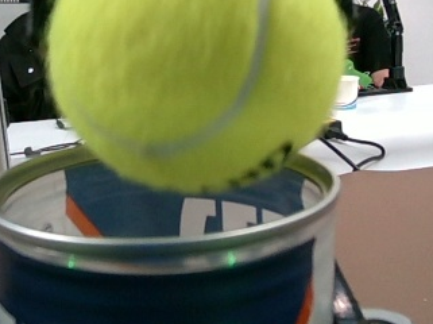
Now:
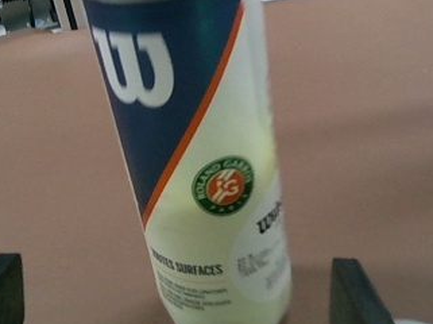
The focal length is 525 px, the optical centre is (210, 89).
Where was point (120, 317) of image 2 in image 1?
out of view
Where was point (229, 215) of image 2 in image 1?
out of view
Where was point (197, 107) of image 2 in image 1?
out of view
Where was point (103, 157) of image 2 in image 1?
out of view
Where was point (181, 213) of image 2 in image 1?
out of view
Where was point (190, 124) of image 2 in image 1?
out of view
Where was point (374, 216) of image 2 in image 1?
out of view
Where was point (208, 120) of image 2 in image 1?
out of view
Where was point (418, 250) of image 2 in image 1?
out of view
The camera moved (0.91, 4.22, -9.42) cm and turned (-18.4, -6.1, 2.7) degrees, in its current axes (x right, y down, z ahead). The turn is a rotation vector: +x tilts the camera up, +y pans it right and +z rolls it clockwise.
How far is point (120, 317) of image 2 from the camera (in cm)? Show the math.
Same point in image 1: out of view, so can't triangulate
Depth by eye ≈ 31.4 cm
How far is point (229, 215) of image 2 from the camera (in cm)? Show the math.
Same point in image 1: out of view, so can't triangulate
Depth by eye ≈ 23.2 cm
